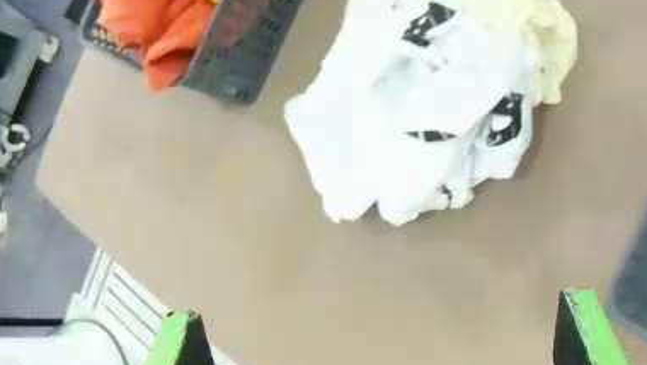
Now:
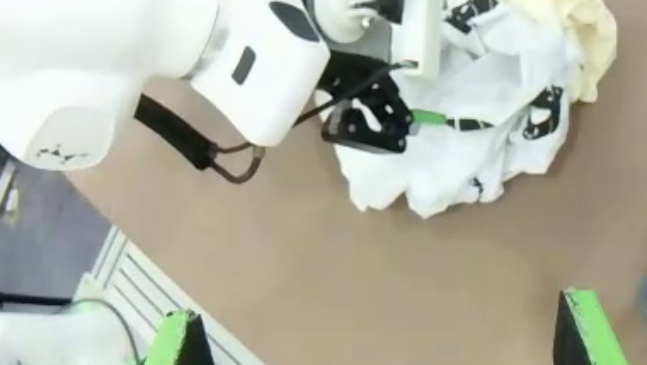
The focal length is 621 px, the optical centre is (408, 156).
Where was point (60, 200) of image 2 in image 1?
[48, 220]
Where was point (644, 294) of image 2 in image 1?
[611, 291]
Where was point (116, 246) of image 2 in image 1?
[102, 267]
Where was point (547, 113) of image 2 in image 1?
[508, 120]
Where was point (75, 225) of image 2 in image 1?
[64, 246]
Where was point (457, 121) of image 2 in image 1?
[420, 133]
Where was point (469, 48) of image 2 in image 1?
[428, 60]
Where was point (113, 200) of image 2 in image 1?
[95, 223]
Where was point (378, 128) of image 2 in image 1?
moved
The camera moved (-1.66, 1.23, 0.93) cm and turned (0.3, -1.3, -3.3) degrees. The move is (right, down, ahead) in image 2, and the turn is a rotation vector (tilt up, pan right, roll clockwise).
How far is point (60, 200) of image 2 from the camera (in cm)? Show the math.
Same point in image 1: (48, 220)
Lens distortion: too large to triangulate
Depth ≈ 209.1 cm
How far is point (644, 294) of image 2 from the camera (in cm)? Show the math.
Same point in image 1: (611, 291)
Lens distortion: too large to triangulate
Depth ≈ 38.9 cm
